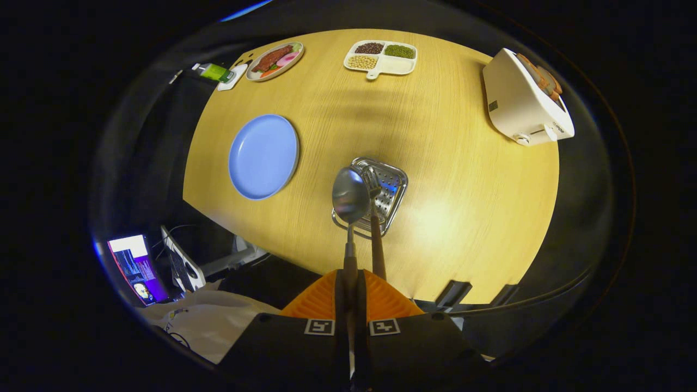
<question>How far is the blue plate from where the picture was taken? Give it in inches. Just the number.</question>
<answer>13.7</answer>
